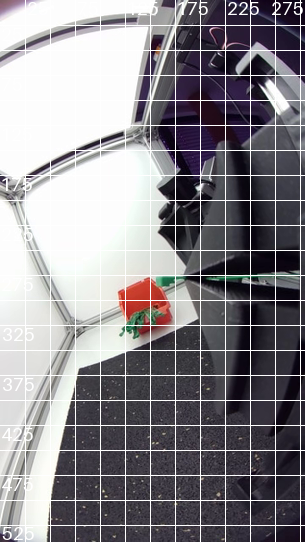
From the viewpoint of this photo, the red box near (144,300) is 78.2 cm away.
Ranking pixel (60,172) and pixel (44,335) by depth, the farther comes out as pixel (60,172).
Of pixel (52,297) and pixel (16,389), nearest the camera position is pixel (16,389).
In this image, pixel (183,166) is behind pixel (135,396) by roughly 207.3 cm.
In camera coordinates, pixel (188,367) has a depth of 36.4 cm.
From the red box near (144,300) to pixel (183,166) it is 246.1 cm.
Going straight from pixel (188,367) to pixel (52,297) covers 69.8 cm.
